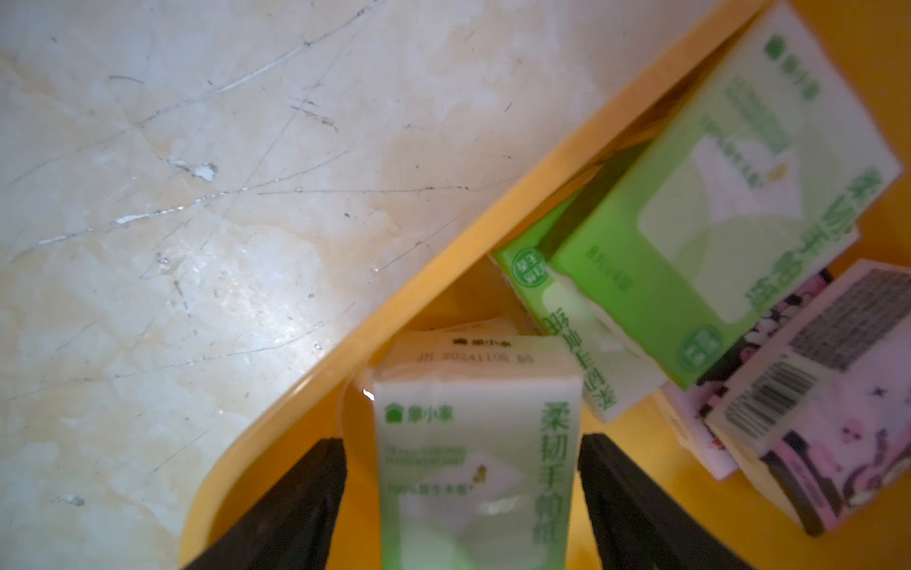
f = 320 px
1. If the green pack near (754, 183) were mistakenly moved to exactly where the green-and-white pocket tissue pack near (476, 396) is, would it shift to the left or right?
Left
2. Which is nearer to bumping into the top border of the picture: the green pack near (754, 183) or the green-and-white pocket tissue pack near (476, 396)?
The green pack
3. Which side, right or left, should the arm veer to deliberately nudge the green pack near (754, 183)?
Right
